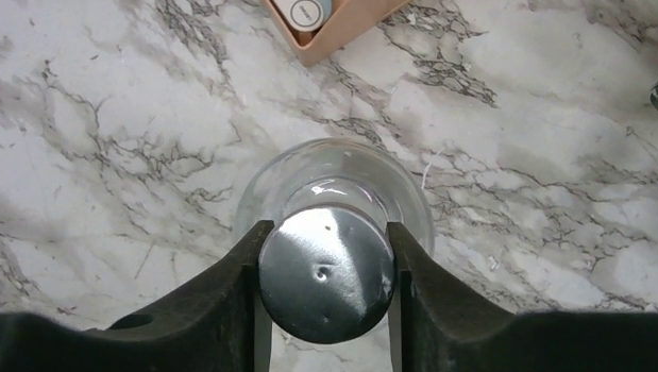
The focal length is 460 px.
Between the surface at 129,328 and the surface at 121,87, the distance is 32cm.
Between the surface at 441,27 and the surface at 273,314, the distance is 29cm.
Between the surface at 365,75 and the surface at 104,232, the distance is 22cm.
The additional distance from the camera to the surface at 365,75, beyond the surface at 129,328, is 27cm.
